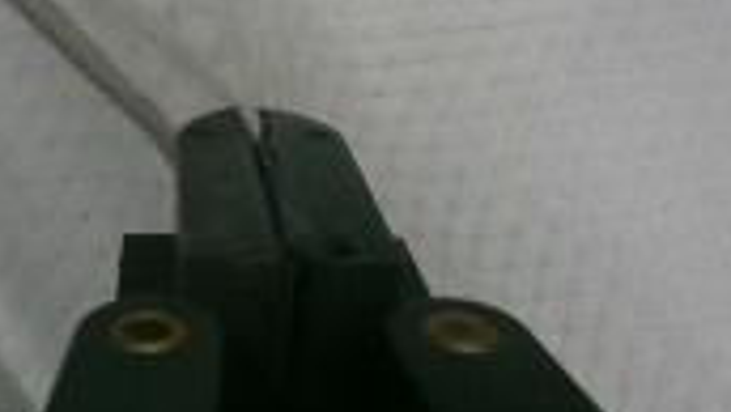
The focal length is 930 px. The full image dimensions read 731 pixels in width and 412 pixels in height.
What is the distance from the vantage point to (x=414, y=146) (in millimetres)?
183

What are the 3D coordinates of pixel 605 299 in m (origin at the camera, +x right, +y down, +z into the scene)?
(0.043, 0.017, 0.186)

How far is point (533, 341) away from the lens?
0.076m

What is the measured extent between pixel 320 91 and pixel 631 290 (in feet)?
0.226

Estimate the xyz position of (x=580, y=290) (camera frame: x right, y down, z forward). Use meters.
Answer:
(0.038, 0.015, 0.185)

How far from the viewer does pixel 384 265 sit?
0.081m

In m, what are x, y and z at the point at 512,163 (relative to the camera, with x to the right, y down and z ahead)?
(0.027, -0.009, 0.188)

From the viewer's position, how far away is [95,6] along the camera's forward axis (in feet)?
0.497

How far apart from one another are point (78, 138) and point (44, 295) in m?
0.028

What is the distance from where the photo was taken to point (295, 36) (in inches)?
7.11

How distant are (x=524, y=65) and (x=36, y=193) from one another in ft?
0.337

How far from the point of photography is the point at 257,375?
8.1 centimetres

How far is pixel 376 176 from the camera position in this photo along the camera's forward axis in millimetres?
179

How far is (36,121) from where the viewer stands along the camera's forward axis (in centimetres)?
14.8

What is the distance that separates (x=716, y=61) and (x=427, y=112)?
6.5 cm

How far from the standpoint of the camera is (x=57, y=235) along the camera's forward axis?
14.1cm

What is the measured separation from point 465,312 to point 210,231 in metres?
0.023
